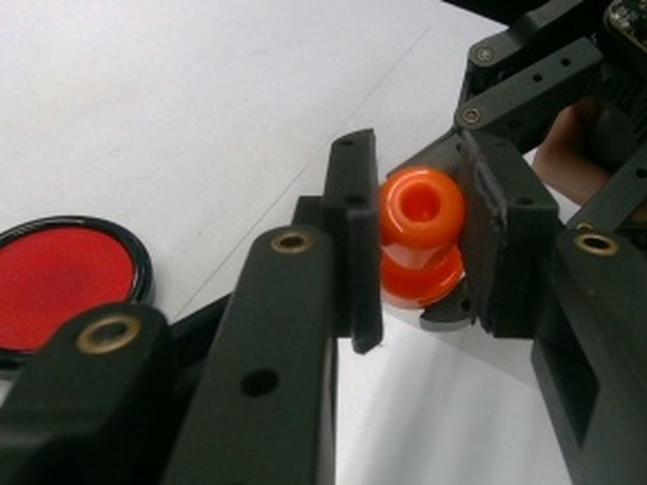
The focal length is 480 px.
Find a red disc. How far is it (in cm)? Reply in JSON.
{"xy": [58, 272], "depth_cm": 18.7}
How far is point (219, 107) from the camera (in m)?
0.29
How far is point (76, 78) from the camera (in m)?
0.28
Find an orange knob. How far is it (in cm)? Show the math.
Location: (421, 199)
Edge pixels: (422, 167), (422, 305)
Size in the image = 305 - 167 = 138 px
Real size: about 3.1 cm
Distance = focal length * real size / size in the image = 480 * 3.1 / 138 = 10.8 cm
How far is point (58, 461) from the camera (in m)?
0.04
